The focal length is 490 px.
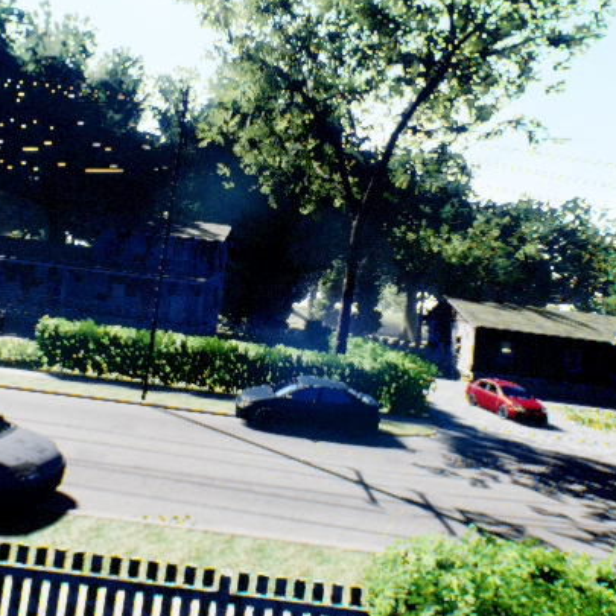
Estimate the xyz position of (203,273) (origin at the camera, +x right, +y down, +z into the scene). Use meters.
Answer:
(-8.86, -3.02, 39.75)

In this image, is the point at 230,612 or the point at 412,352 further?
the point at 412,352

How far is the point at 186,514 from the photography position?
9.32 meters

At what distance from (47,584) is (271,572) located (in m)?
3.11

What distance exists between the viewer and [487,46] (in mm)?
20112

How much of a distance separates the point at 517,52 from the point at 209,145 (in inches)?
1723

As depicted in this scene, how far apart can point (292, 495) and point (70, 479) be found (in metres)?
4.70

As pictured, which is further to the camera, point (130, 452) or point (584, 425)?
point (584, 425)

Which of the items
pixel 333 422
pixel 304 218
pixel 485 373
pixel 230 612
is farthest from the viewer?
pixel 304 218

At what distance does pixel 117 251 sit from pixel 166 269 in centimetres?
445

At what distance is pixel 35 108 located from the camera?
1948 inches

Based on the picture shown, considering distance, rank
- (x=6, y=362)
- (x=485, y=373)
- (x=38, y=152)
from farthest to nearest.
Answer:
(x=38, y=152)
(x=485, y=373)
(x=6, y=362)

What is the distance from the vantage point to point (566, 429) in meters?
24.6

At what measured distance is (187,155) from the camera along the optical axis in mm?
64529

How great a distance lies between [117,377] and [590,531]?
1742 centimetres

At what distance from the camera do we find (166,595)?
5.24 m

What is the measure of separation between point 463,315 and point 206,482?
103ft

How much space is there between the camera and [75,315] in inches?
1342

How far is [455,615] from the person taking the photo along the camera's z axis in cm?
472

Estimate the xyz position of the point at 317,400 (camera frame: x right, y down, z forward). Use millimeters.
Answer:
(218, 3038, 16853)

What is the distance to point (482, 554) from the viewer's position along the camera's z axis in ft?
18.5

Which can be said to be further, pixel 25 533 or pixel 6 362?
pixel 6 362

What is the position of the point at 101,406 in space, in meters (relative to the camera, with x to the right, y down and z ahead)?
(-7.00, 3.26, 16.20)
